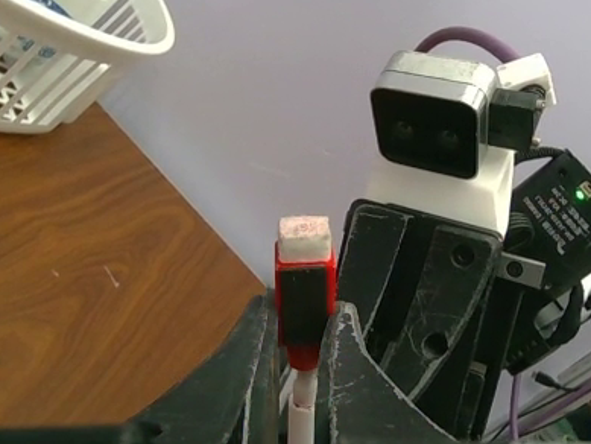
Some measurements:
[request] What is the depth value of pixel [132, 88]? Round it.
[reply] Somewhere near 0.85m.
[request] Does pixel [72, 222] fall at a range of less than 0.79m from the camera?
[reply] yes
[request] Work out how far the cap near [304, 303] is from pixel [543, 414]. Round it.
[reply] About 0.78m.
[request] Does the camera see pixel [590, 263] from a shorter distance than the cap near [304, 303]?
[reply] no
[request] Determine the distance from pixel [132, 88] to pixel [444, 84]. Round it.
[reply] The distance is about 0.71m.
[request] Measure how far pixel [464, 283] and pixel [590, 263] are from each other. Round it.
[reply] It comes to 0.11m.
[request] Please report the distance between the lens and pixel [543, 414]. Round it.
[reply] About 0.79m from the camera.
